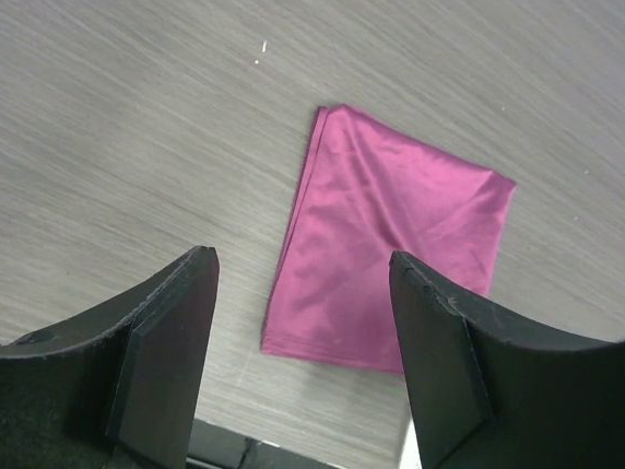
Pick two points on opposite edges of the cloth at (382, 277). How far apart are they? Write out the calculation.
Real size ≈ 24.0 cm
Edges: (360, 367), (417, 142)
Size in the image = √((417 - 360)² + (367 - 142)²) = 232 px
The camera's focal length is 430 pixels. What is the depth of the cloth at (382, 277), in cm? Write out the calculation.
Distance from the camera = focal length · real size / size in the image = 430 · 24.0 / 232 = 44.5 cm
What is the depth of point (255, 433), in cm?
39.1
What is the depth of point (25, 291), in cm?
33.4
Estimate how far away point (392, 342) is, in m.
0.442
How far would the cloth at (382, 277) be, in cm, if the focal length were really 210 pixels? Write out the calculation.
Distance from the camera = focal length · real size / size in the image = 210 · 24.0 / 232 = 21.7 cm
